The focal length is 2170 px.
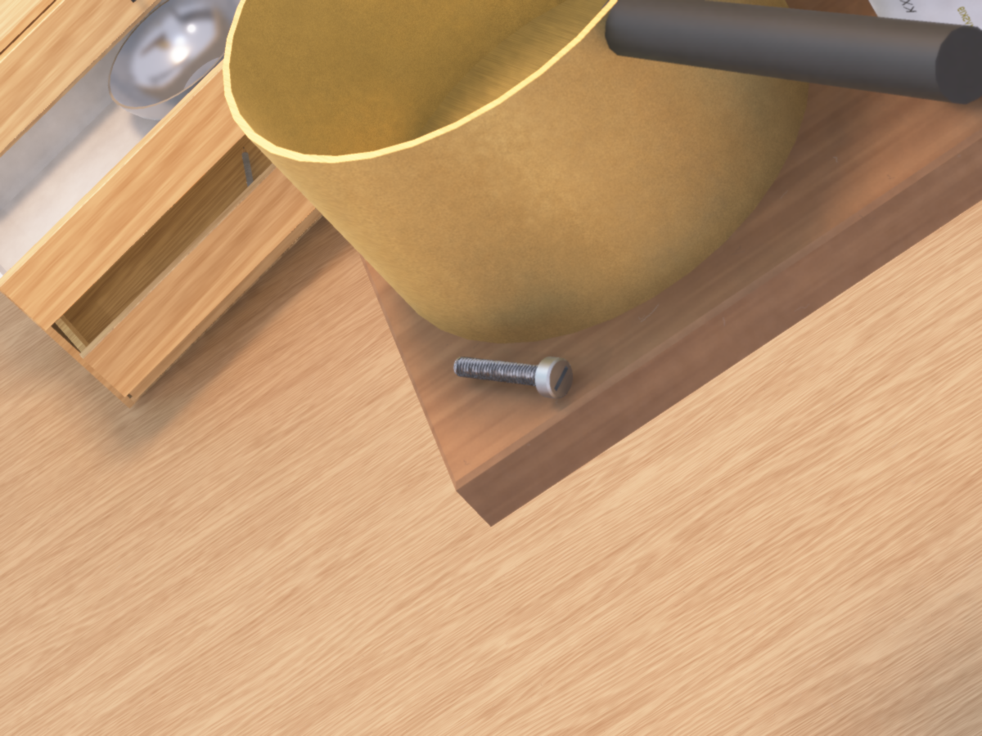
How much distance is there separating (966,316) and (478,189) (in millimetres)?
1307

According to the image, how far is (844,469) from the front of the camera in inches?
77.19

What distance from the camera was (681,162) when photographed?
0.780 m

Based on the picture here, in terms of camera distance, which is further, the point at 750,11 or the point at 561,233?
the point at 561,233

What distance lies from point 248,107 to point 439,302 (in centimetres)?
10.5

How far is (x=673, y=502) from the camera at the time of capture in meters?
2.045

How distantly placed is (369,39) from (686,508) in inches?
46.20

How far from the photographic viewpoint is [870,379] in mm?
2008

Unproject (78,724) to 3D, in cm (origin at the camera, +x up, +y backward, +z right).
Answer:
(-37.9, -229.8, -43.8)

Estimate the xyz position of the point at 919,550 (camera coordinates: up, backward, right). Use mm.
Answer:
(-157, -1866, 369)

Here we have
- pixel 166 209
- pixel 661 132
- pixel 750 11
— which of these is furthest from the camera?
pixel 166 209

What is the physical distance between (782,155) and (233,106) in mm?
208

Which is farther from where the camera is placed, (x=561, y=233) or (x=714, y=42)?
(x=561, y=233)

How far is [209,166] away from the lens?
2.276 meters

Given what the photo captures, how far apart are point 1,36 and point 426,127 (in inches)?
58.04

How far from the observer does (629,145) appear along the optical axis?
2.507 ft

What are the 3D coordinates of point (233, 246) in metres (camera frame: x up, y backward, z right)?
(0.135, -2.416, -0.287)

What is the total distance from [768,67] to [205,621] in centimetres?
171.0

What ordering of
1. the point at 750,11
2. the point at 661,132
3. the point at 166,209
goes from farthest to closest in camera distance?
the point at 166,209 > the point at 661,132 > the point at 750,11

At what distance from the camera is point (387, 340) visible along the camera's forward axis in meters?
2.406

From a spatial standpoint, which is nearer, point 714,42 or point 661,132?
point 714,42

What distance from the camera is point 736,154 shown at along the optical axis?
796mm

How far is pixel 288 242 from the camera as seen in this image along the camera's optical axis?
2583mm
